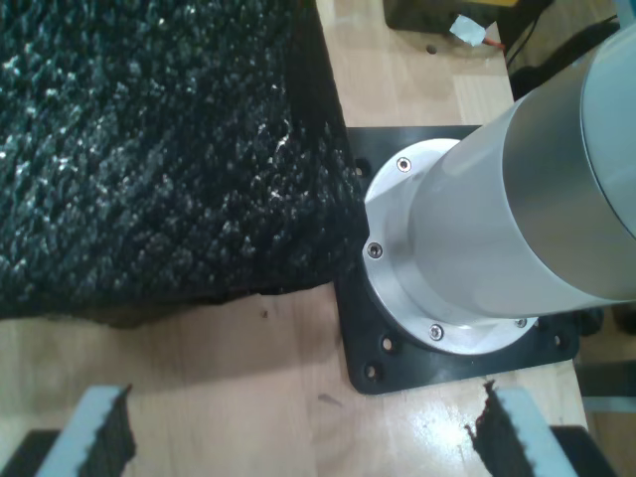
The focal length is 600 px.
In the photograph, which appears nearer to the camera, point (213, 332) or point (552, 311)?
point (552, 311)

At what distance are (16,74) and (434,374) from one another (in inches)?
9.08

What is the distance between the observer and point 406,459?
1.039 ft

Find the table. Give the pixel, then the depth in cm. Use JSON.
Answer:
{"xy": [248, 377], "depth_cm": 29.8}

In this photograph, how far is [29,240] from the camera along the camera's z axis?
18.8 cm

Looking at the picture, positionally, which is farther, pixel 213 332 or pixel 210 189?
pixel 213 332

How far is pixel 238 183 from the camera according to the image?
0.215 metres

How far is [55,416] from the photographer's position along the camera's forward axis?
266mm

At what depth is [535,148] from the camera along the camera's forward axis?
0.215 metres

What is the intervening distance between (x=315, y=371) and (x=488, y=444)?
0.628ft

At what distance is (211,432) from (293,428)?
41mm

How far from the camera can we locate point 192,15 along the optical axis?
0.753 ft

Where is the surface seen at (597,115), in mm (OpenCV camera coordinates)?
(85, -39, 187)

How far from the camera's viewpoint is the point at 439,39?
0.382 metres

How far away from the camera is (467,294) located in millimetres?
260

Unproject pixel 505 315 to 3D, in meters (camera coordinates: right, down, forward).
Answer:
(0.077, 0.030, 0.251)

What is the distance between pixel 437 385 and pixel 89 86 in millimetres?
230

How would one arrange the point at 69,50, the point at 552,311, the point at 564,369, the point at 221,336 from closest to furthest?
the point at 69,50, the point at 552,311, the point at 221,336, the point at 564,369
